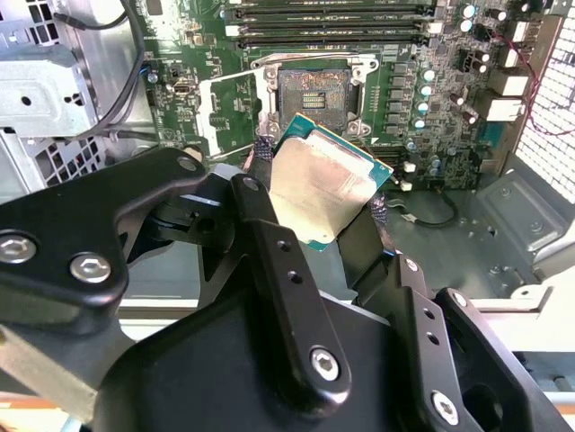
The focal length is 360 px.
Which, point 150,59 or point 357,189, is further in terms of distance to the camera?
point 150,59

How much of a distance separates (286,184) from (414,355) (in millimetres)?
82

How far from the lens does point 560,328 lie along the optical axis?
239mm

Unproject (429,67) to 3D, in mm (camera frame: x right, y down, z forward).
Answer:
(115, -117, 284)

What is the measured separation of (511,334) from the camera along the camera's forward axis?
0.784 feet

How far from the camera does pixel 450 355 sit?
0.265 ft

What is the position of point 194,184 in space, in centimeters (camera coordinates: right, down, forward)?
(-2.6, -0.8, 10.1)

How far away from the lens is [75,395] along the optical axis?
2.29 inches

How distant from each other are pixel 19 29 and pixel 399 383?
312mm

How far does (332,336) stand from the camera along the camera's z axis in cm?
7.0

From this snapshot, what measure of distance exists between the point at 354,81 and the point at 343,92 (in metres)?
0.012

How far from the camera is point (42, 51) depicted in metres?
0.221

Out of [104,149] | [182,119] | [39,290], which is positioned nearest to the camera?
[39,290]

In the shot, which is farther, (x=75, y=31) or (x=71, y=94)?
(x=75, y=31)

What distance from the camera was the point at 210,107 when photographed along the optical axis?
0.860 feet

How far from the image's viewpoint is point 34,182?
26.3 centimetres

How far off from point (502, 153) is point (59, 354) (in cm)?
33.7

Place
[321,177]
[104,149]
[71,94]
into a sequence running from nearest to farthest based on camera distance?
[321,177], [71,94], [104,149]

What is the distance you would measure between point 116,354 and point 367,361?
0.163 feet

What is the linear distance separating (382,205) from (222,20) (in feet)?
0.690

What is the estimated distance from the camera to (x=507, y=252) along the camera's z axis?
0.829ft

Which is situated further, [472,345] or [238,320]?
[472,345]

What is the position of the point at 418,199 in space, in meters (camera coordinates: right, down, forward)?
(0.127, -0.014, 0.343)
